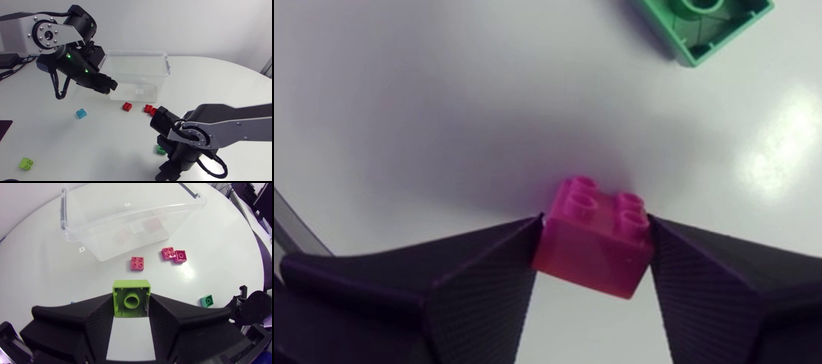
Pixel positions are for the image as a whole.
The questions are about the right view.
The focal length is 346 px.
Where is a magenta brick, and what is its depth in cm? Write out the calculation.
Pixel: (599, 232)
Opposite edges: (543, 218), (651, 254)
Span in the image = sqrt((651 - 543)**2 + (254 - 218)**2) = 114 px
Real span ~ 3.9 cm
Distance = focal length * real span / span in the image = 346 * 3.9 / 114 = 11.8 cm
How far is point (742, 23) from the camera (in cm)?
8.8
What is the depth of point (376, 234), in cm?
13.1
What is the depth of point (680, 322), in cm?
9.0
